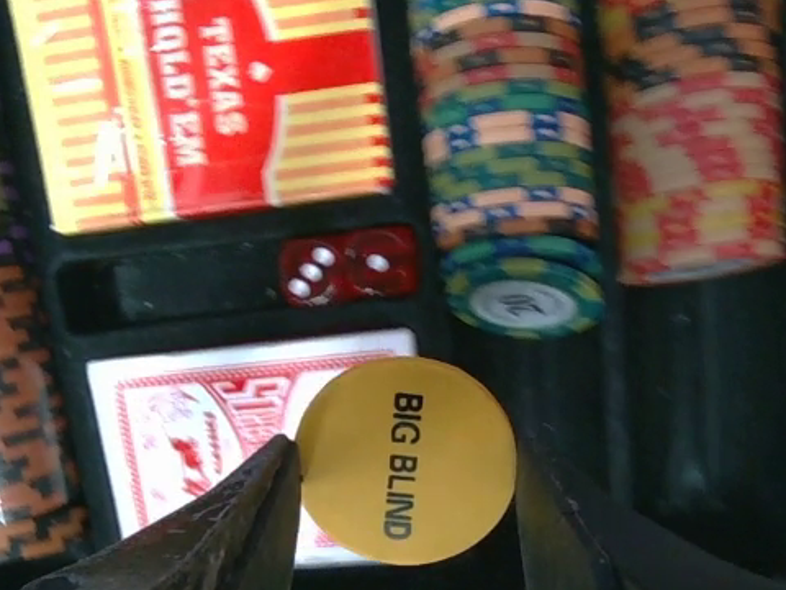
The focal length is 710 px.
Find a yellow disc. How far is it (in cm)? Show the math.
Location: (405, 436)
Edges: (397, 357), (418, 564)
Size in the image = √((418 - 397)² + (564 - 357)²) = 208 px
Actual size ≈ 4.4 cm
Depth = focal length × actual size / size in the image = 710 × 4.4 / 208 = 15.0 cm
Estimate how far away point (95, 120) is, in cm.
18.0
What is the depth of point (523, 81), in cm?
15.6
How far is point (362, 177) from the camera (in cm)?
17.9
